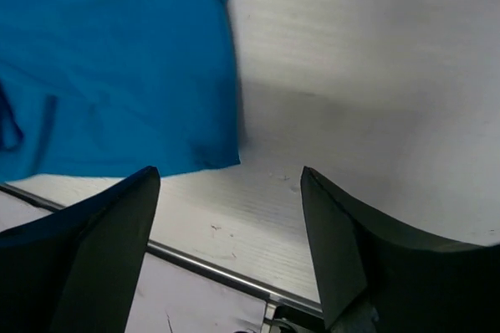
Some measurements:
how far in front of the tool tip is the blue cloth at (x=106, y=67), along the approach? 54 millimeters
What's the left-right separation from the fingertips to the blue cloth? Left 66 millimeters
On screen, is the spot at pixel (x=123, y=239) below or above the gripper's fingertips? Below
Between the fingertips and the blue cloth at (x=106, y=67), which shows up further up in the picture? The blue cloth at (x=106, y=67)
